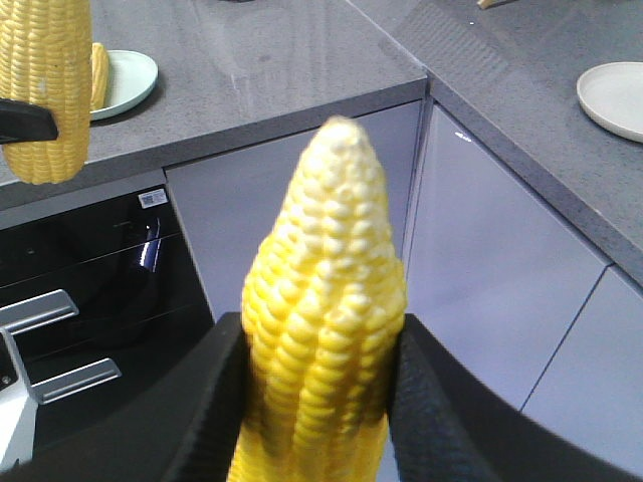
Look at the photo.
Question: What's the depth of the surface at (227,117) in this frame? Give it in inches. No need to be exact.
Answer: Roughly 30 in.

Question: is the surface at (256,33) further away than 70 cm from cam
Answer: yes

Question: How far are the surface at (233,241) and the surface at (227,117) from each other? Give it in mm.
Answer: It's about 264 mm.

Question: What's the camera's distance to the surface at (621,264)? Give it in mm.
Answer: 594 mm or so.

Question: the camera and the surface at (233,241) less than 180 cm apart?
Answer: yes

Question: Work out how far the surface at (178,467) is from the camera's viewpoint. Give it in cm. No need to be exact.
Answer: Close to 6 cm.

